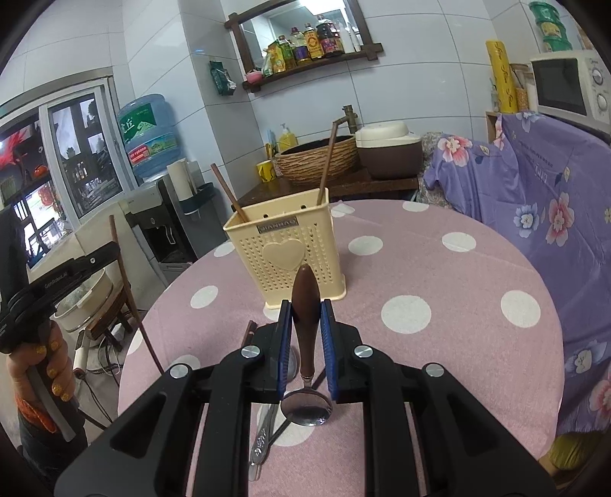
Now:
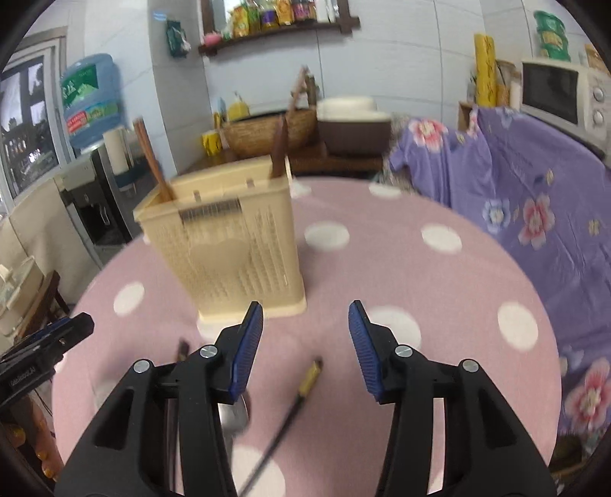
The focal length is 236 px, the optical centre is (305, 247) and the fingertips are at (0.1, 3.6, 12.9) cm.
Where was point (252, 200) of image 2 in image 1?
[305, 215]
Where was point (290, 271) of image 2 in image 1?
[333, 269]
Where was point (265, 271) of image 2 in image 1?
[316, 269]
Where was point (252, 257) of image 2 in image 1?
[306, 258]
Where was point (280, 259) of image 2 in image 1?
[325, 260]
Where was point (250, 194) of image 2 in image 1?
[303, 211]
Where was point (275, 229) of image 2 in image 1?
[321, 238]
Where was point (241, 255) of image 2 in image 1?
[299, 257]
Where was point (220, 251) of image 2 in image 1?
[284, 252]
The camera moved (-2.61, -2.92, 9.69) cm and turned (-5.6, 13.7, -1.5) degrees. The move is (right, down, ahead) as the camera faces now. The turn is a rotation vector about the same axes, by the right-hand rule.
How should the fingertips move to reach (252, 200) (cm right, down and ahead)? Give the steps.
Same point in image 1: (305, 215)
Lens distortion: too large to triangulate
Estimated depth ≈ 16.9 cm
Right of the camera ≈ -3.9 cm
Down from the camera ≈ -3.5 cm
Offset = (right, down, depth) − fingertips = (-3.9, -3.5, 16.9) − (0.1, 3.6, 12.9) = (-4.0, -7.1, 4.0) cm
If I closed now, would that point be between the fingertips? no
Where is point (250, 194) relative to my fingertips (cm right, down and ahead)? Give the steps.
Same point in image 1: (303, 211)
Lens distortion: small
With the camera's turn undone = (303, 211) rotated by (5.6, -13.7, 1.5) degrees = (246, 185)
Disparity in y = 185 − 194 = -9 px, too small to triangulate
Estimated depth ≈ 16.6 cm
Right of the camera ≈ -4.0 cm
Down from the camera ≈ -3.9 cm
Offset = (right, down, depth) − fingertips = (-4.0, -3.9, 16.6) − (0.1, 3.6, 12.9) = (-4.1, -7.5, 3.7) cm
If I closed now, would that point be between the fingertips? no
